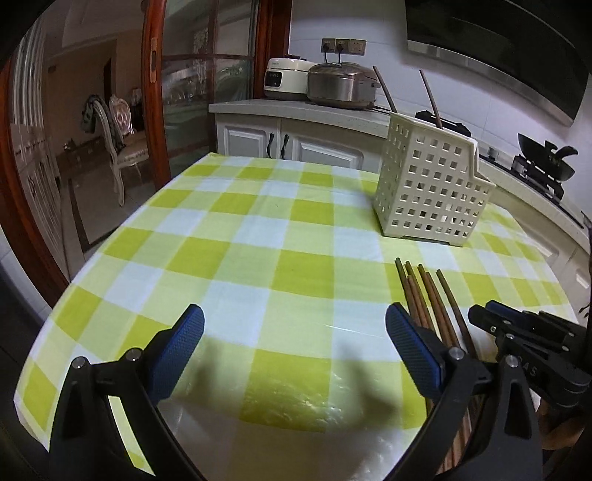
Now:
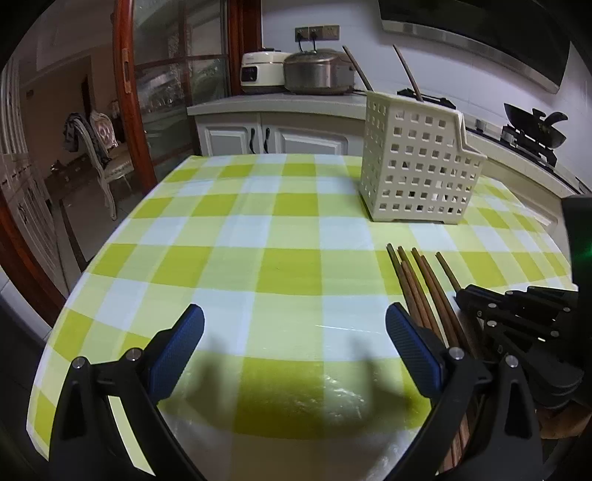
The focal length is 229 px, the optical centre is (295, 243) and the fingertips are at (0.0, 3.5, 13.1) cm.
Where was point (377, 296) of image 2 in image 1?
[384, 304]
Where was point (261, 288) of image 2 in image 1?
[275, 285]
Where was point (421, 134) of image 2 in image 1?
[437, 158]
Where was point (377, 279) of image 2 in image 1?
[385, 289]
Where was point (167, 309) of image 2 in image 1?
[181, 297]
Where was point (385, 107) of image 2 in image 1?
[408, 130]
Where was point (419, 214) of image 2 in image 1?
[427, 233]
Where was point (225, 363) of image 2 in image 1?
[237, 353]
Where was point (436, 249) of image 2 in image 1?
[438, 267]
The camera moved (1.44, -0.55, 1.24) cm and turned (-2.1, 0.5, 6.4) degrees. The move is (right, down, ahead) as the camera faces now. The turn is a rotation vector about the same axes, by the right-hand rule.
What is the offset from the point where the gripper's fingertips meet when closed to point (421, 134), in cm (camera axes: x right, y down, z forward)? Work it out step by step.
Match in image 1: (437, 158)
Lens distortion: too large to triangulate
Depth ≈ 18.8 cm
Right of the camera ≈ 12.8 cm
Down from the camera ≈ -11.2 cm
Offset = (right, down, depth) - fingertips = (12.8, -11.2, 18.8) - (0.0, 3.5, 13.1) = (12.8, -14.7, 5.7) cm
Would the fingertips close on that exact spot? no
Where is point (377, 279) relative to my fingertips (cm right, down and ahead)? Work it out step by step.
Match in image 1: (385, 289)
Lens distortion: small
With the camera's turn undone = (385, 289) rotated by (2.1, -0.5, -6.4) degrees = (386, 270)
Parallax in x = 386 - 377 = 9 px, too small to triangulate
Depth ≈ 20.0 cm
Right of the camera ≈ 7.6 cm
Down from the camera ≈ 3.3 cm
Offset = (right, down, depth) - fingertips = (7.6, 3.3, 20.0) - (0.0, 3.5, 13.1) = (7.6, -0.2, 6.9) cm
Would the fingertips close on that exact spot? no
